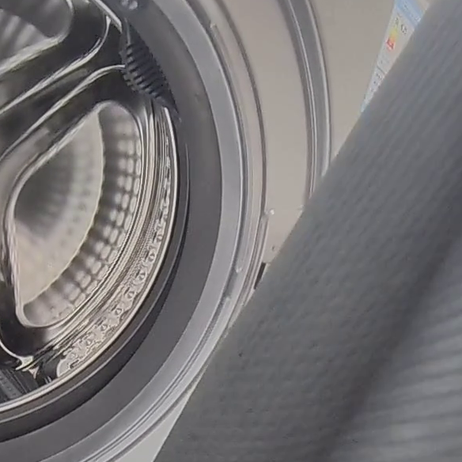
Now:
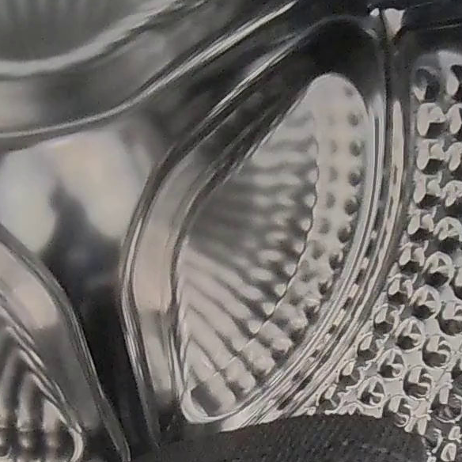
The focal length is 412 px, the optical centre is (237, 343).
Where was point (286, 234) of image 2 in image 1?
[79, 201]
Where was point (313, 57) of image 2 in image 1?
[96, 92]
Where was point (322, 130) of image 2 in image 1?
[103, 136]
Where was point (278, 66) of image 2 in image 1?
[72, 99]
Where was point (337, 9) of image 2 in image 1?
[113, 62]
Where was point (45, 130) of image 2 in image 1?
out of view
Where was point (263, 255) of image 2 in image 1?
[66, 214]
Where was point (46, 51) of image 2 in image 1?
out of view
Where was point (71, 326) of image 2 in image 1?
out of view
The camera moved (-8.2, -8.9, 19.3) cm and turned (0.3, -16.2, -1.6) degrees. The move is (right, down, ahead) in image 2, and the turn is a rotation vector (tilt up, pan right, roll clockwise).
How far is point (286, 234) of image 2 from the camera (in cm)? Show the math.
Match in image 1: (79, 201)
Lens distortion: too large to triangulate
Depth by eye ~ 30.5 cm
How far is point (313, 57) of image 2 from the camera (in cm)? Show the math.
Match in image 1: (96, 92)
Lens distortion: too large to triangulate
Depth by eye ~ 24.4 cm
